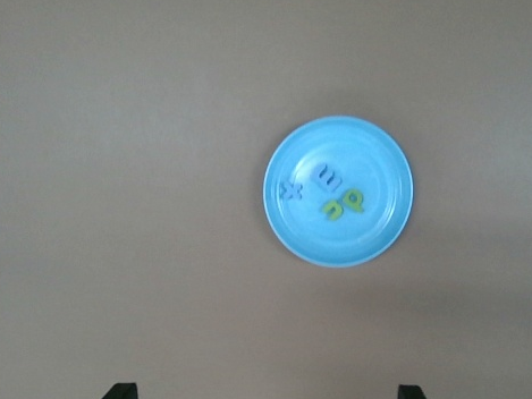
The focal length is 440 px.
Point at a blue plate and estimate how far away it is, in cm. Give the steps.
Pixel: (338, 190)
Edges: (263, 192), (413, 192)
Size in the image = 413 - 263 = 150 px
Physical size ≈ 20.0 cm
Depth = focal length · physical size / size in the image = 440 · 20.0 / 150 = 58.7 cm
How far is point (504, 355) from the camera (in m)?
0.642
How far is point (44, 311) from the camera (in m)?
0.651
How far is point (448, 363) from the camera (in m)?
0.646
